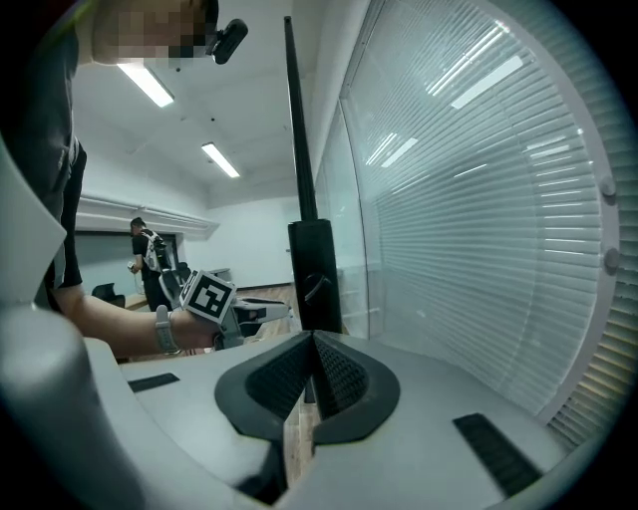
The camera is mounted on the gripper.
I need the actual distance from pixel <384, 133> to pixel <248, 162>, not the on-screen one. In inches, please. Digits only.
147.0
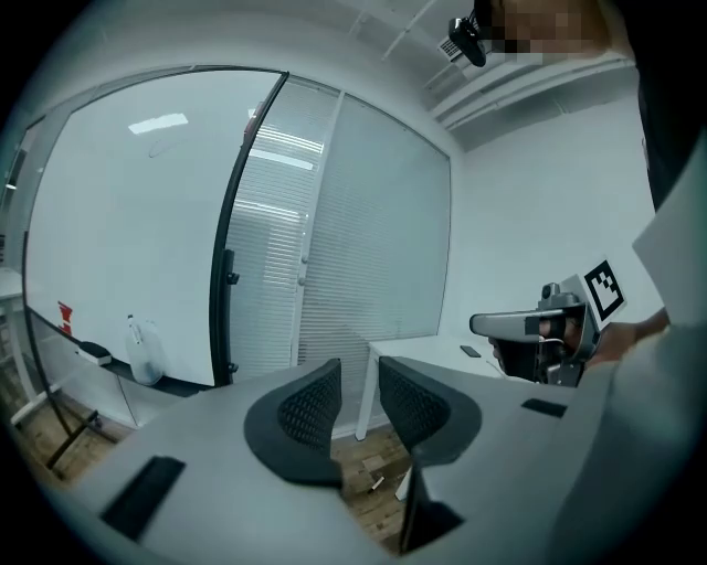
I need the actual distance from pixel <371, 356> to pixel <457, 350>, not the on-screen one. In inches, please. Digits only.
21.0
